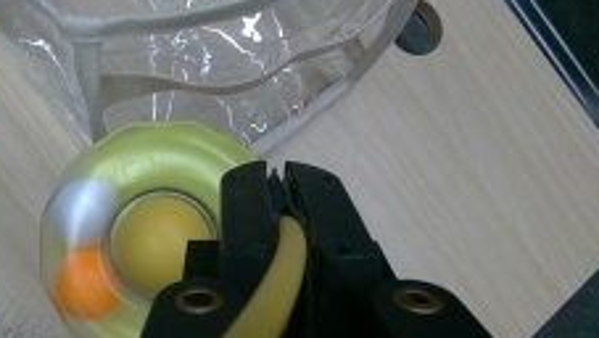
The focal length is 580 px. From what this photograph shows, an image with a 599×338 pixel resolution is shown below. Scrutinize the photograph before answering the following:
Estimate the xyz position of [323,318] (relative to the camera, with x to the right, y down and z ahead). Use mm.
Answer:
(3, 20, 78)

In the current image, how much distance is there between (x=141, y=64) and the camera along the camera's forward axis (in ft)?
1.320

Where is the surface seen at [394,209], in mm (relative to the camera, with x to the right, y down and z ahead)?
(70, 31, 450)

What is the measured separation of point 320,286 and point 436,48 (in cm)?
43.4

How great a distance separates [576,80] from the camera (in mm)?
1309

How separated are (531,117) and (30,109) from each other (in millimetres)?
395

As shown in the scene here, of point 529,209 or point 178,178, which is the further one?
point 529,209

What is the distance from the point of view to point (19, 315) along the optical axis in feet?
1.166

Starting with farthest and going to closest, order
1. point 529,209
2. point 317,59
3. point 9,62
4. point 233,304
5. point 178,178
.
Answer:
point 529,209 → point 317,59 → point 9,62 → point 178,178 → point 233,304

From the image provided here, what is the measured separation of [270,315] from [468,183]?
425 millimetres

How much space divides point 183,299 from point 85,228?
3.59 inches

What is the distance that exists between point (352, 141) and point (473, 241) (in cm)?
12.4

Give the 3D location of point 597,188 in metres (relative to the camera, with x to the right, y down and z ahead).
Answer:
(0.245, 0.017, 0.511)

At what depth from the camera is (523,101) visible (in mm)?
501

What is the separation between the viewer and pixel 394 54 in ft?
1.543

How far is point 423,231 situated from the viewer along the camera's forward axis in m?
0.455

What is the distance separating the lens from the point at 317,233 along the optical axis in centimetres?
8.5

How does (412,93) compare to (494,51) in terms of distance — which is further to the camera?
(494,51)

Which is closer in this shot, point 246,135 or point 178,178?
point 178,178

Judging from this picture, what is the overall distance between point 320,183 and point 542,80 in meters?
0.453

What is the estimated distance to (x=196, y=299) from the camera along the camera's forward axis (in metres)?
0.074

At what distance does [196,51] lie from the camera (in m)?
0.417

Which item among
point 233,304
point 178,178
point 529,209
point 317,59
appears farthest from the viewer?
point 529,209
